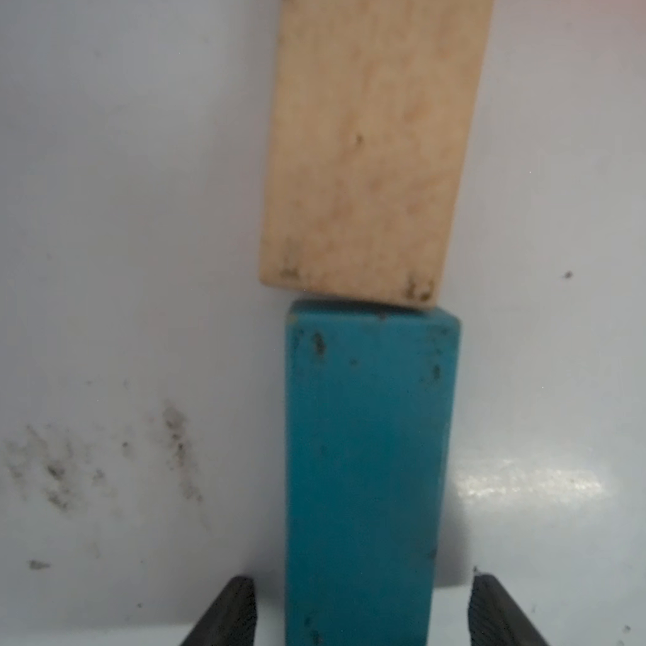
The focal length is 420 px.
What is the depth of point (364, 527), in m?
0.078
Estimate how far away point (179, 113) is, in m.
0.069
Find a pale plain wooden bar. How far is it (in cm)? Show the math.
Pixel: (379, 58)
Endpoints: (271, 131), (464, 151)
Size in pixels = √((464 − 271)² + (151 − 131)²) = 194 px
True size ≈ 2.8 cm
Depth = focal length × true size / size in pixels = 420 × 2.8 / 194 = 6.1 cm
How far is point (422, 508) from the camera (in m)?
0.078
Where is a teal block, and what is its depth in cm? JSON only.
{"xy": [371, 359], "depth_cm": 7.0}
